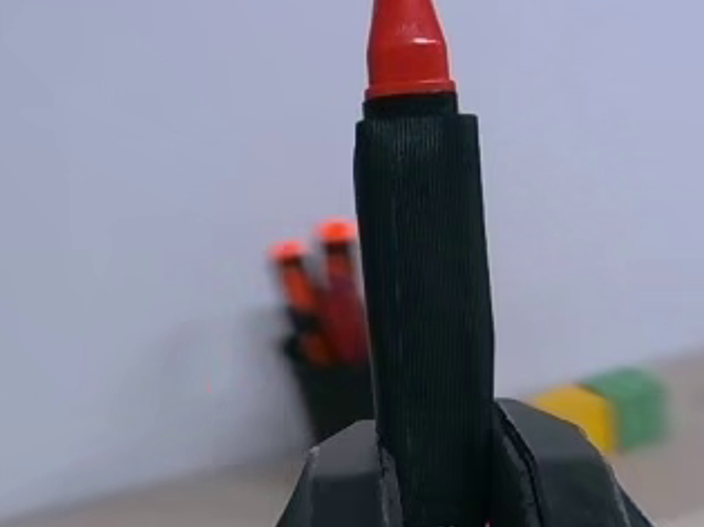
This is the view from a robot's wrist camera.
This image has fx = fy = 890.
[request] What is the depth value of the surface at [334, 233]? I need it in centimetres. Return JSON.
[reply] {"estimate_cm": 53.4}
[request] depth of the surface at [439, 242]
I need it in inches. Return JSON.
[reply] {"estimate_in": 3.6}
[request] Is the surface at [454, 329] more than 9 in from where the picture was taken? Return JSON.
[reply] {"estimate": false}
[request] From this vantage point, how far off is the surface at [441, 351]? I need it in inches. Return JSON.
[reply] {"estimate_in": 3.6}
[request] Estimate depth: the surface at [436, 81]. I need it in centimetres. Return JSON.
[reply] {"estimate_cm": 9.5}
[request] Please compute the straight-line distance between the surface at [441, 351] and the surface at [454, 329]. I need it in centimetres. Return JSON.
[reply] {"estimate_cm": 0.3}
